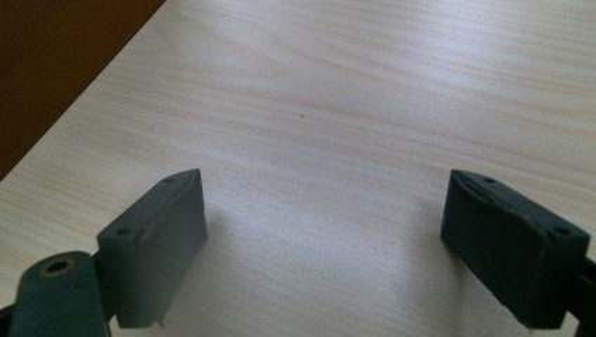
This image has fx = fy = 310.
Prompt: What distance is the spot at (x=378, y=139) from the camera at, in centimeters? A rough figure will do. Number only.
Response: 12

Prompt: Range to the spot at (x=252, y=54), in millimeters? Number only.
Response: 146

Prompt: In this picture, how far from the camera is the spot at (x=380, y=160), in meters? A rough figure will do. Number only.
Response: 0.12

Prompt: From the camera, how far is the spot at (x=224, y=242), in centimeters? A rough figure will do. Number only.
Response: 10

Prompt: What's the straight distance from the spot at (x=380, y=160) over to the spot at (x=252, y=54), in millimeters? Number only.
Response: 80

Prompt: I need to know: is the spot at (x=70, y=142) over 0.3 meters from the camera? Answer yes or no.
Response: No

